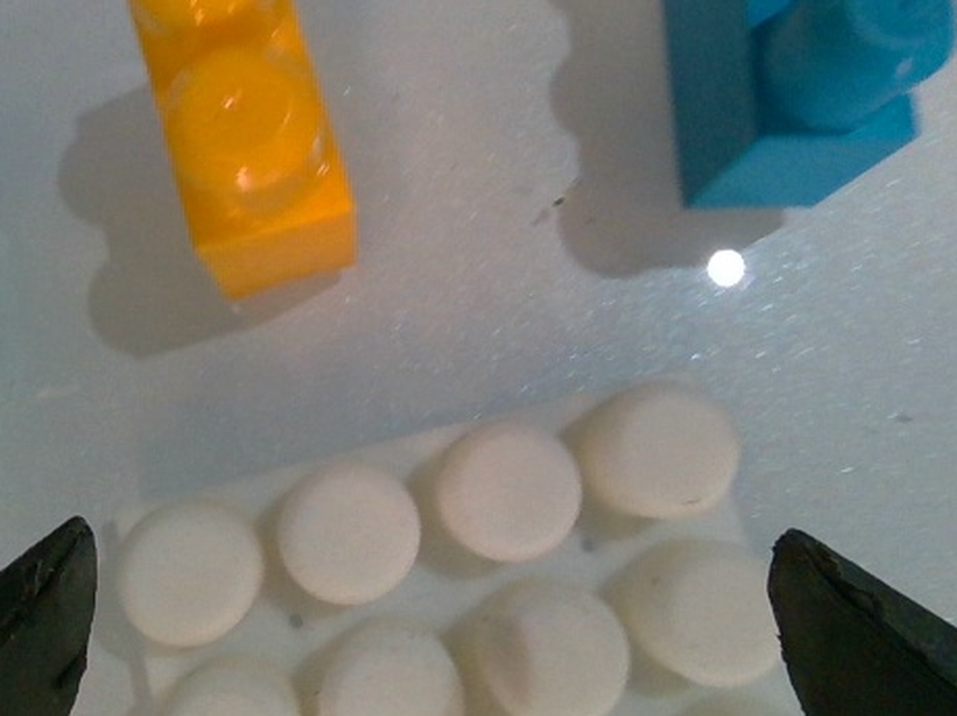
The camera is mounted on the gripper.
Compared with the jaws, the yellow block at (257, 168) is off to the left.
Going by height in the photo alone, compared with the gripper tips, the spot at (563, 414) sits higher.
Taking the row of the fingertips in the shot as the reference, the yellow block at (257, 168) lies above it.
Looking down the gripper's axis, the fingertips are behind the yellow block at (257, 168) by 6.7 cm.
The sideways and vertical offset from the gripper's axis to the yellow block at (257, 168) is 2.7 cm to the left and 2.8 cm up.
